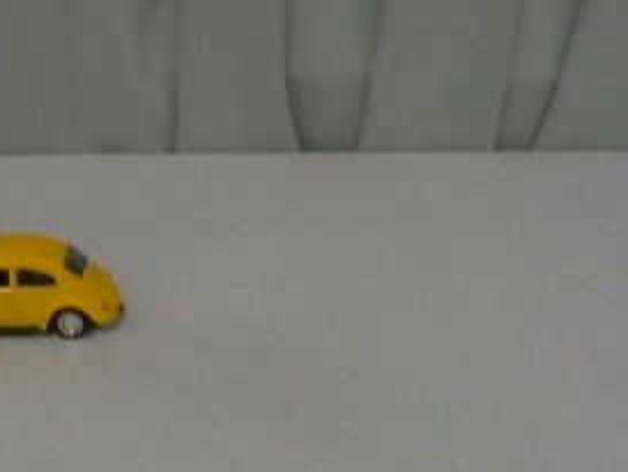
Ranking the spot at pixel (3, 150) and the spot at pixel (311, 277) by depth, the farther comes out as the spot at pixel (3, 150).
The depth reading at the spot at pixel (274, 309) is 53.2 cm.
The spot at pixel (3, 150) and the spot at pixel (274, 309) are 27.4 cm apart.
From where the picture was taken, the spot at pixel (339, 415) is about 44.4 cm away.
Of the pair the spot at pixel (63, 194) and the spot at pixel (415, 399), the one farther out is the spot at pixel (63, 194).
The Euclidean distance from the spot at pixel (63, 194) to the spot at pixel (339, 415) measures 29.5 cm.
